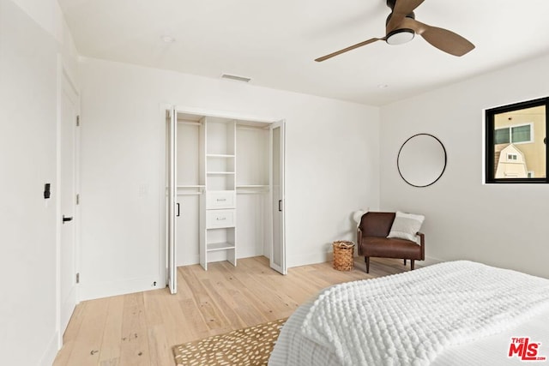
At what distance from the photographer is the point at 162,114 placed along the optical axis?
3359 millimetres

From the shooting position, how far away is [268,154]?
4523 mm

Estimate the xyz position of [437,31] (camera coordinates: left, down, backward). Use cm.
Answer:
(-115, -107, -201)

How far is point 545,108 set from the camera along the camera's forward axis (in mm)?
3061

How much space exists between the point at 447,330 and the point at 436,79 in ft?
11.4

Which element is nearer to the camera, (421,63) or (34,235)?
(34,235)

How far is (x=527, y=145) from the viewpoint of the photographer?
3.27m

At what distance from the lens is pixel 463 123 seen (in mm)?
3725

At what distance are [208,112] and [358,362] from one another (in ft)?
10.3

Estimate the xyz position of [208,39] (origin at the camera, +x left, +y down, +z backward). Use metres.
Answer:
(0.61, -1.34, -2.67)

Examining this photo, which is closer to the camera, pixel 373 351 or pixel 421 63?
pixel 373 351

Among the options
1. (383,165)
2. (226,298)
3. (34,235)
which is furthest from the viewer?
(383,165)

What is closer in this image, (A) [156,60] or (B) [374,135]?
(A) [156,60]

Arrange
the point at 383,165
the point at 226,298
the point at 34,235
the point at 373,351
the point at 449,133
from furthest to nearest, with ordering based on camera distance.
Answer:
1. the point at 383,165
2. the point at 449,133
3. the point at 226,298
4. the point at 34,235
5. the point at 373,351

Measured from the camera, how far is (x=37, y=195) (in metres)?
1.69

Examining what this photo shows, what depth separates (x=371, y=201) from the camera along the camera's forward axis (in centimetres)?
495

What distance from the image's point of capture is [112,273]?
10.2ft

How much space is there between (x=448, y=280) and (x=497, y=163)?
2566mm

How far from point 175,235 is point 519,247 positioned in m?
3.81

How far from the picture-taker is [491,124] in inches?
139

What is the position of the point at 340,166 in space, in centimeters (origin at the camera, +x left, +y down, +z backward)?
(-109, -27, -467)

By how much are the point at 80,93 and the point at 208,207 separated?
1926mm

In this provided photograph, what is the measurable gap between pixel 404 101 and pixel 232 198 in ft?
10.1
